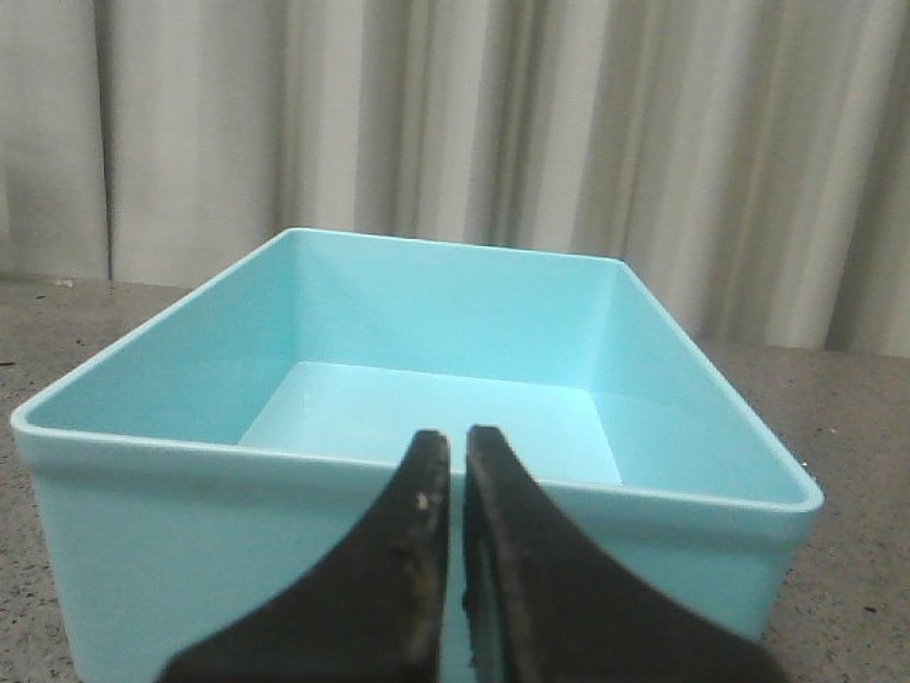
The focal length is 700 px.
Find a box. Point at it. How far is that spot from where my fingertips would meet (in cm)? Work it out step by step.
Where the fingertips would meet: at (453, 512), depth: about 11.6 cm
Box: at (206, 454), depth: about 20.0 cm
Forward = object depth - fingertip depth = 20.0 - 11.6 = 8.4 cm
Right of the fingertips: about -7.0 cm
Down from the fingertips: about 0.7 cm
Straight-line distance = sqrt(forward^2 + right^2 + down^2) = sqrt(8.4^2 + (-7.0)^2 + 0.7^2) = 11.0 cm
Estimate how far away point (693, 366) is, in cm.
31.1
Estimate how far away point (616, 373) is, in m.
0.445
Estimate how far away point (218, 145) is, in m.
0.629
